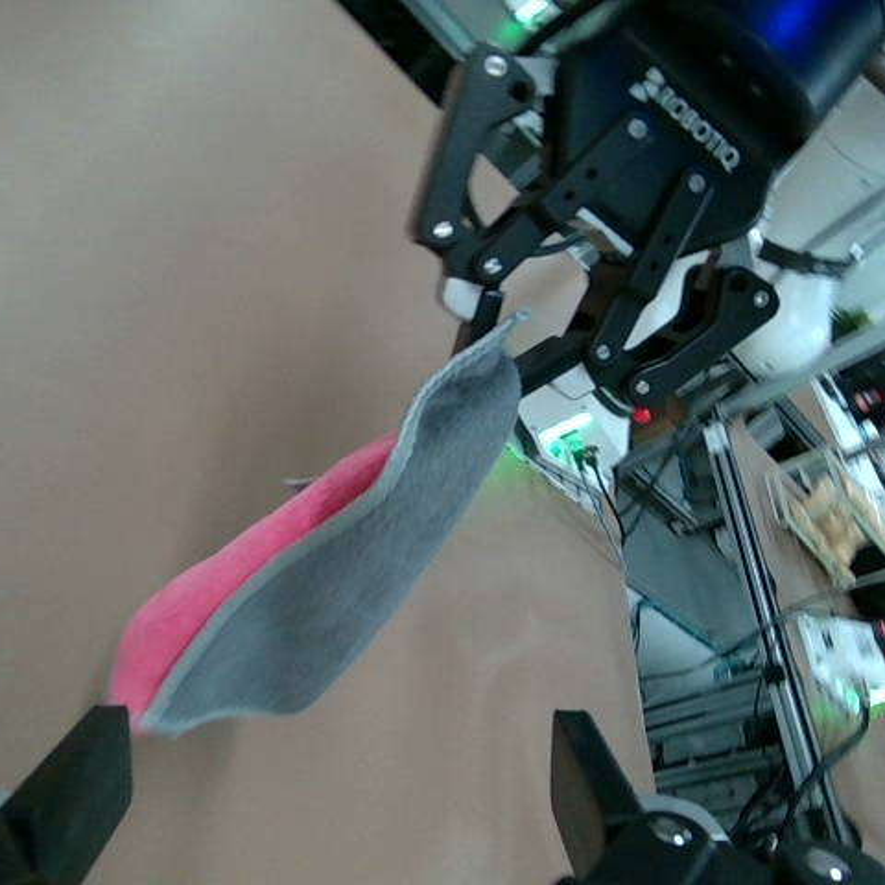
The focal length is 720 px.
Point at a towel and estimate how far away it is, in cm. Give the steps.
Position in the image: (255, 631)
Edge pixels: (301, 493), (395, 611)
Size in the image = sqrt((395 - 301)^2 + (611 - 493)^2) = 151 px
True size: about 5.8 cm
Distance from the camera = focal length * true size / size in the image = 720 * 5.8 / 151 = 27.7 cm
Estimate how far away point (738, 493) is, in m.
1.750
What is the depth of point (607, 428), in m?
1.029
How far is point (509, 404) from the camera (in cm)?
26.8
